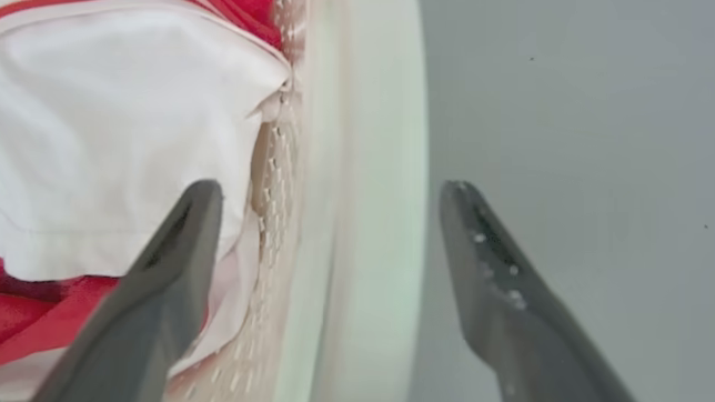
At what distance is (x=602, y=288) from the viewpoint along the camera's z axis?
27.3cm

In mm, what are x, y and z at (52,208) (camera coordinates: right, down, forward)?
(-111, 3, 193)

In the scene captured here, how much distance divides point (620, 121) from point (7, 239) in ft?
0.850

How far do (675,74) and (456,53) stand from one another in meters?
0.100

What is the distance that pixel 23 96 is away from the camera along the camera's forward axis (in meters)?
0.185

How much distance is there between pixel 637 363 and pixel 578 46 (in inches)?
6.24

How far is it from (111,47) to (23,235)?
0.249 feet

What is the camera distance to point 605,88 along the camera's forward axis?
9.87 inches

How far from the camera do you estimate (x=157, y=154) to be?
0.204 meters

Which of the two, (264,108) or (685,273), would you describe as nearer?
(264,108)

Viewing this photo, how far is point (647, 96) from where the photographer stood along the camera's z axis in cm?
25.3

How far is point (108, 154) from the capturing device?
19.7 cm

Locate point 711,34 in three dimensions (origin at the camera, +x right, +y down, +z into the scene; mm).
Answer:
(157, -74, 248)

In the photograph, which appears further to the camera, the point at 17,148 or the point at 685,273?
the point at 685,273

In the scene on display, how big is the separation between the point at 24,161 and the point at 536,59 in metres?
0.212

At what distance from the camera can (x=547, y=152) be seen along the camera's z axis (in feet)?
0.841

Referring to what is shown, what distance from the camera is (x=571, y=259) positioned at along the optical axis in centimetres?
27.0

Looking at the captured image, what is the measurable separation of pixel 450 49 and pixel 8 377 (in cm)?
22.5

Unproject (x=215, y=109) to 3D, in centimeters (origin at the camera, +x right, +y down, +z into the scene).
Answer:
(-5.3, -3.4, 20.0)

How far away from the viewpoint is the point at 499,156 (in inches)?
10.05

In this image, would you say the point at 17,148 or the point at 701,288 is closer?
the point at 17,148
